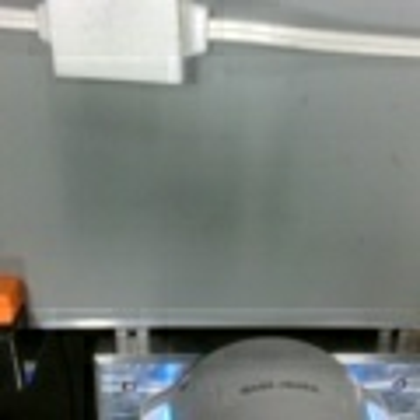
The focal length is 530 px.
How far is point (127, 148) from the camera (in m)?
0.215
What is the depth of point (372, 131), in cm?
21.6
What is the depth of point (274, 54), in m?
0.204
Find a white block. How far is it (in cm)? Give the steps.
Location: (106, 40)
Edge pixels: (54, 42), (180, 42)
Span in pixels = 180 - 54 = 126 px
True span ≈ 4.2 cm
Distance = focal length × true span / span in pixels = 530 × 4.2 / 126 = 17.7 cm
